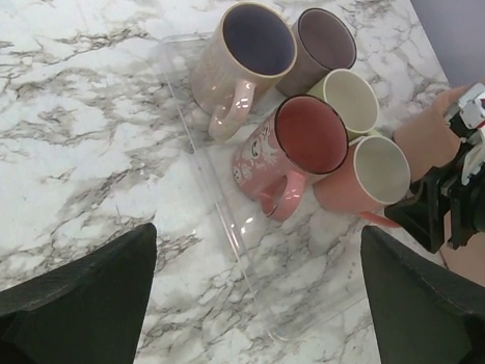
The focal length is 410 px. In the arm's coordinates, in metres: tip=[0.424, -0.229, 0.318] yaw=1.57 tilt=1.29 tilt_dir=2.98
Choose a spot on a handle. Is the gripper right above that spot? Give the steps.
Handle: at (227, 120)
Where the gripper would land: (127, 302)
Error right in the image ≈ 0.063 m
Error up in the image ≈ 0.173 m
Image right, in the arm's axes = (cos(yaw), sin(yaw)) = (cos(1.57), sin(1.57)) = (0.001, 1.000)
Image up, in the arm's axes = (-sin(yaw), cos(yaw)) = (-1.000, 0.001)
Move = error right * image right + error up * image up = 0.063 * (0.001, 1.000) + 0.173 * (-1.000, 0.001) = (-0.173, 0.063) m
Goal = tip + move = (0.424, -0.229) + (-0.173, 0.063) = (0.251, -0.166) m
Distance to move = sqrt((-0.173)^2 + 0.063^2) = 0.184 m
Lined up (within 0.02 m)? 0.184 >= 0.02, so no
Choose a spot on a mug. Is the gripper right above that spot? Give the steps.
Mug: at (248, 53)
Where the gripper would land: (127, 302)
Error right in the image ≈ 0.077 m
Error up in the image ≈ 0.248 m
Image right, in the arm's axes = (cos(yaw), sin(yaw)) = (cos(1.57), sin(1.57)) = (0.001, 1.000)
Image up, in the arm's axes = (-sin(yaw), cos(yaw)) = (-1.000, 0.001)
Move = error right * image right + error up * image up = 0.077 * (0.001, 1.000) + 0.248 * (-1.000, 0.001) = (-0.248, 0.077) m
Goal = tip + move = (0.424, -0.229) + (-0.248, 0.077) = (0.176, -0.152) m
Distance to move = sqrt((-0.248)^2 + 0.077^2) = 0.260 m
Lined up (within 0.02 m)? 0.260 >= 0.02, so no
